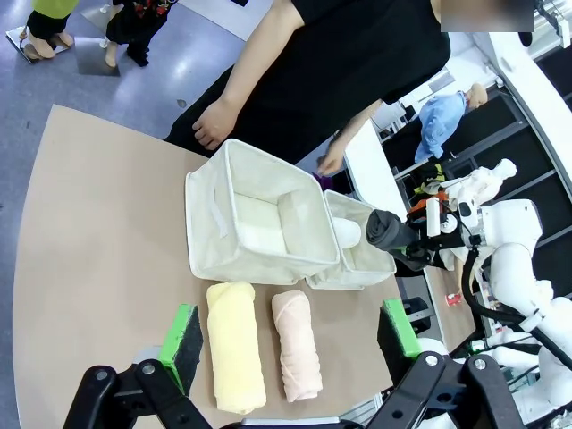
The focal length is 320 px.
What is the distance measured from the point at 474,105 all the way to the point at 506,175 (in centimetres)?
96.7

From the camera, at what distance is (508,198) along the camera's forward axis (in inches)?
151.93

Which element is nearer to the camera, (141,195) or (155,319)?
(155,319)

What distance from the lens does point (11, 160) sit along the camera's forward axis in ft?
3.295

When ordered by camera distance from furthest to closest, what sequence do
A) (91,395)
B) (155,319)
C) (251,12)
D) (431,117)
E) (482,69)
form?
1. (482,69)
2. (251,12)
3. (431,117)
4. (155,319)
5. (91,395)

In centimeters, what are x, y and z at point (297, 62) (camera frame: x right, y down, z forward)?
(2.6, -33.3, 63.0)

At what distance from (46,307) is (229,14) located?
10.299 feet

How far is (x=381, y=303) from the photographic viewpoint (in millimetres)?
1025

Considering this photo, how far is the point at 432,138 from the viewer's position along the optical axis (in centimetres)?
220.6

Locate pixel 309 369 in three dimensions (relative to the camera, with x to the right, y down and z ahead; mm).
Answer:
(46, 276, 554)

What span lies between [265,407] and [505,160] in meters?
3.209

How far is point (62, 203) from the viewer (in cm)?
40.8

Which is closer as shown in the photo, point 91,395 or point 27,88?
point 91,395

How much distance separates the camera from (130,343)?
40.4cm

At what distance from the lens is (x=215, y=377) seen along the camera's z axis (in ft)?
1.503

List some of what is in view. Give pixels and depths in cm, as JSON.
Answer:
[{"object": "yellow towel", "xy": [234, 343], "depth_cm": 47.3}]

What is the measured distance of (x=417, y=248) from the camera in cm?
68.5

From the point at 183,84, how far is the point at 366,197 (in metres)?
1.523
